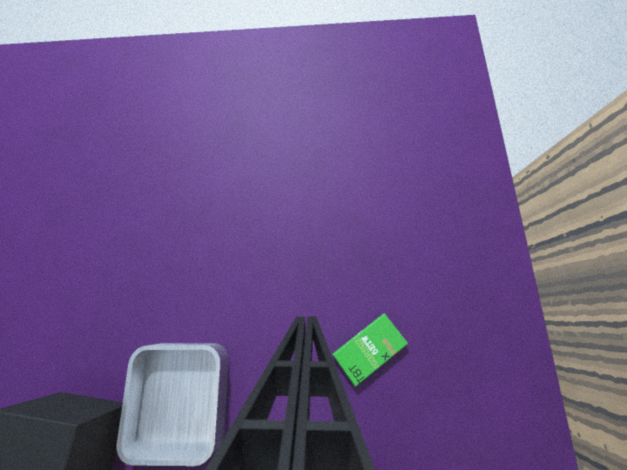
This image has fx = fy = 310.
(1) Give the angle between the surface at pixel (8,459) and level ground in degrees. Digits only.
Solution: 0
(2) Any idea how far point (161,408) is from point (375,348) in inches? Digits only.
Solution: 7.4
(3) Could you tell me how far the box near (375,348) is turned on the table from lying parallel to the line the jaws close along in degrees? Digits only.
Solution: 37
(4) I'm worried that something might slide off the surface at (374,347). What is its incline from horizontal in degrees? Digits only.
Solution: 0
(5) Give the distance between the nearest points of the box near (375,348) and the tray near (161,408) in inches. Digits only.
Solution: 3.6
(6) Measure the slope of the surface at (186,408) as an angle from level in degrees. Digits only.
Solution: 0
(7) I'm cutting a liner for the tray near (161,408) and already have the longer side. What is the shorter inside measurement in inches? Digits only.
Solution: 2.7
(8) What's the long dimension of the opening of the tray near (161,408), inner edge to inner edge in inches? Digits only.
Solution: 3.1
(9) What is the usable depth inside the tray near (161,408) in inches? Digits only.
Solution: 0.8
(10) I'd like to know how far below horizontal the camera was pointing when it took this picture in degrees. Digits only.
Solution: 74
